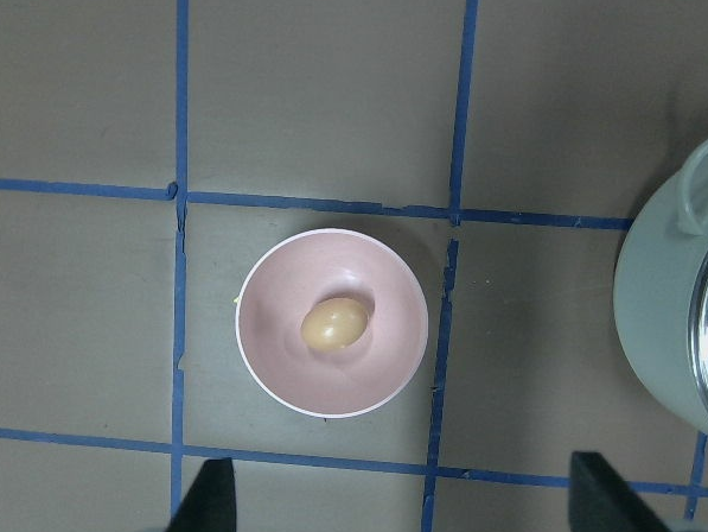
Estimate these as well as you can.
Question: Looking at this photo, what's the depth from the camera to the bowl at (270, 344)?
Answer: The bowl at (270, 344) is at a depth of 466 mm.

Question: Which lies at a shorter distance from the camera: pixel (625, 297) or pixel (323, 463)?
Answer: Looking at pixel (625, 297) and pixel (323, 463), the camera sits closer to pixel (625, 297).

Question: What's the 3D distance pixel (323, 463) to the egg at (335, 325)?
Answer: As the crow flies, pixel (323, 463) to the egg at (335, 325) is 147 mm.

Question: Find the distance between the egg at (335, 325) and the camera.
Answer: The distance from the camera to the egg at (335, 325) comes out to 453 mm.

